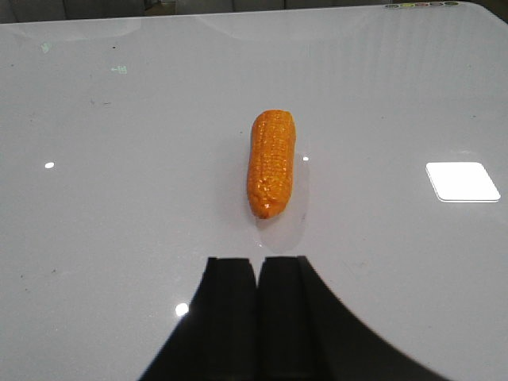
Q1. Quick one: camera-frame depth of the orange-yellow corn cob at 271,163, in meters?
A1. I'd estimate 0.327 m.

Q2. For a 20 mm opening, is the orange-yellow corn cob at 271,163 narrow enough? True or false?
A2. False

